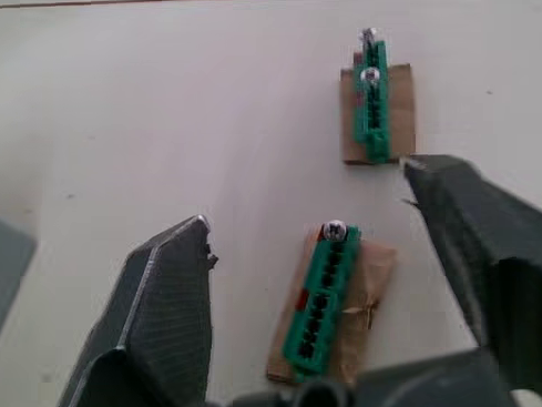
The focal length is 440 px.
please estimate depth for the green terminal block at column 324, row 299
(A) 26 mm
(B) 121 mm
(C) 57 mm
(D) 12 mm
(B) 121 mm
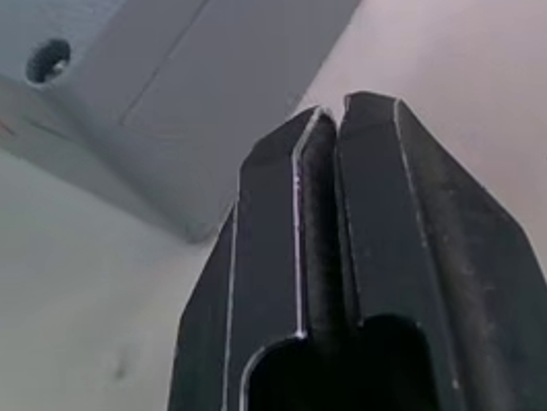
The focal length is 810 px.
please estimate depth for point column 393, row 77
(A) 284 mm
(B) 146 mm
(B) 146 mm
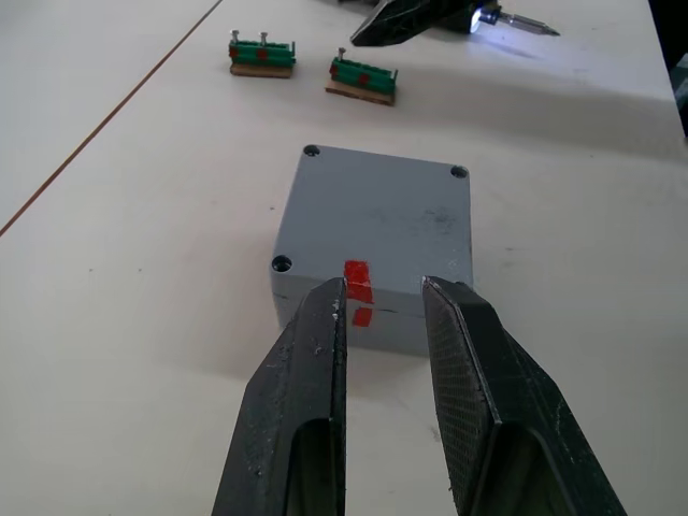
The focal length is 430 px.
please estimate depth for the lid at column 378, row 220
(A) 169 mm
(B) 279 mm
(A) 169 mm
